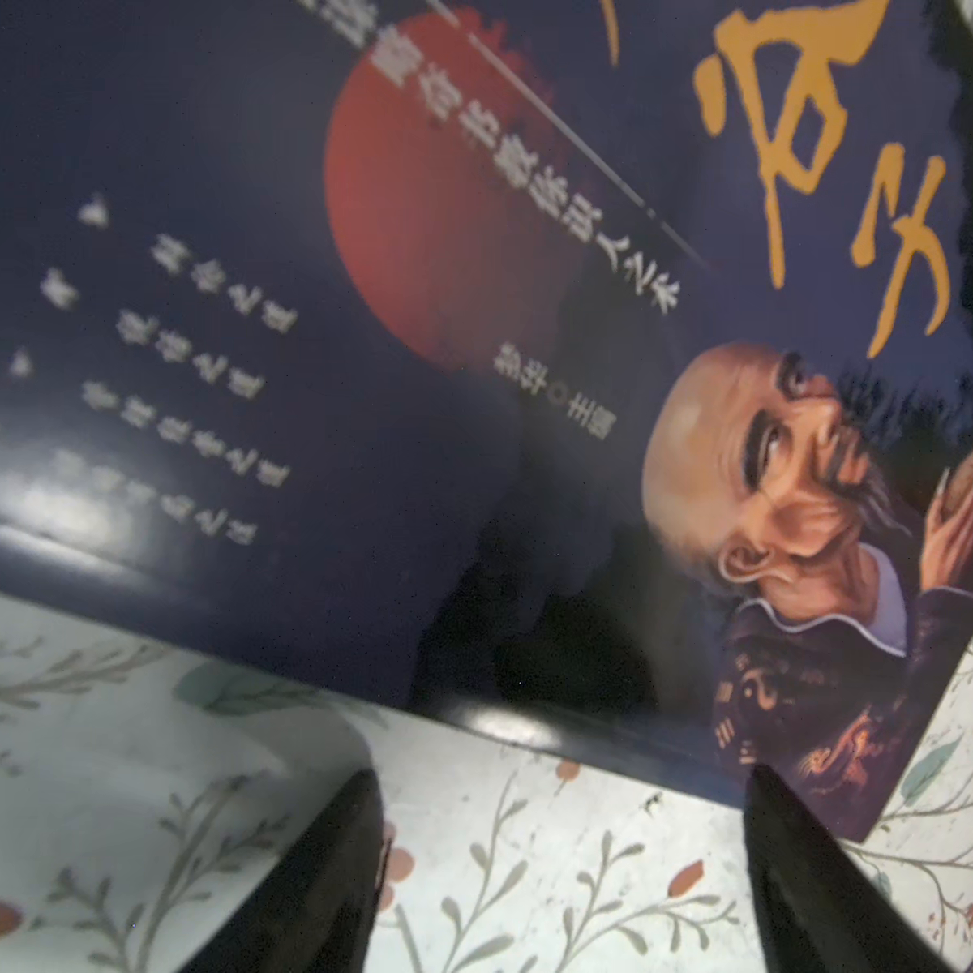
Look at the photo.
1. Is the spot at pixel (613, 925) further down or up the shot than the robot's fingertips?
Down
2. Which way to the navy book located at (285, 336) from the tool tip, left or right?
Left
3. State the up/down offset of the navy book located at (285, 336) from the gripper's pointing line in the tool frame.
73 millimetres up
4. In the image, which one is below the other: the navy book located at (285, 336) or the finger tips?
The finger tips
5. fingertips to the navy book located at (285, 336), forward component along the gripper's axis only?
5 millimetres
